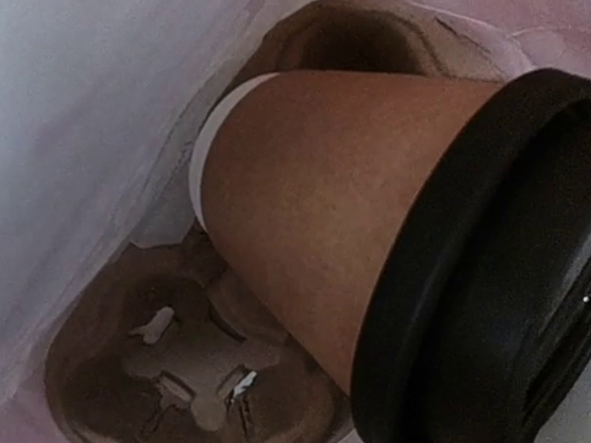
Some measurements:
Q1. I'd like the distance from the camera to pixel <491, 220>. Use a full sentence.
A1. The depth of pixel <491, 220> is 0.078 meters.

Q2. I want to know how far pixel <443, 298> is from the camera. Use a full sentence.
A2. Pixel <443, 298> has a depth from the camera of 0.078 meters.

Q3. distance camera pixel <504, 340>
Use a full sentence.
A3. The z-distance from the camera to pixel <504, 340> is 0.072 meters.

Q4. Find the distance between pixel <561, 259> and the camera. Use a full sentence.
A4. Seen from the camera, pixel <561, 259> lies at a depth of 0.071 meters.

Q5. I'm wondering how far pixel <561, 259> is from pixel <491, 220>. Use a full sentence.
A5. The vector from pixel <491, 220> to pixel <561, 259> has a length of 0.014 meters.

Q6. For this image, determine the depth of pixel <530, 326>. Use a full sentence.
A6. Seen from the camera, pixel <530, 326> lies at a depth of 0.070 meters.

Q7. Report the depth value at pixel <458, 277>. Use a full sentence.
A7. Pixel <458, 277> is at a depth of 0.078 meters.

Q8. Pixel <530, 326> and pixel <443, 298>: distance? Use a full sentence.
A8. The direct distance between pixel <530, 326> and pixel <443, 298> works out to 0.015 meters.

